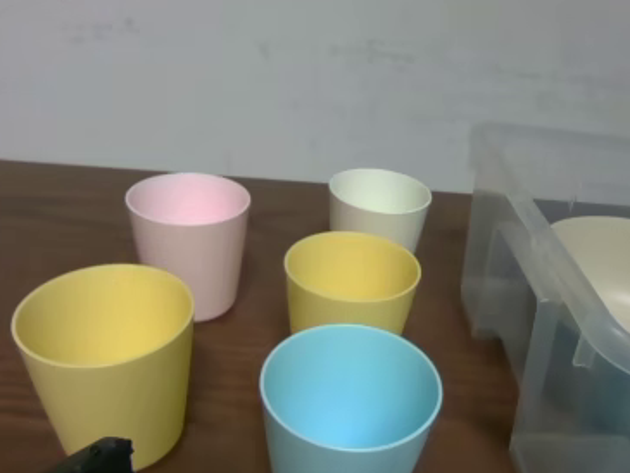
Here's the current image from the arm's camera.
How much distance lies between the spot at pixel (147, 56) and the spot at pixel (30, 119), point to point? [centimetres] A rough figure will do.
14 centimetres
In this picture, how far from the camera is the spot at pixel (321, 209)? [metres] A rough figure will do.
0.56 metres
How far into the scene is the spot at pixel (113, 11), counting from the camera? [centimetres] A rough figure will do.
54 centimetres
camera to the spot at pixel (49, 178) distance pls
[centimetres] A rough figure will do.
58 centimetres
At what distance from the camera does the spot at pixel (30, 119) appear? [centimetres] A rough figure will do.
59 centimetres
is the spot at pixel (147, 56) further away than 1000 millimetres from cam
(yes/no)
no
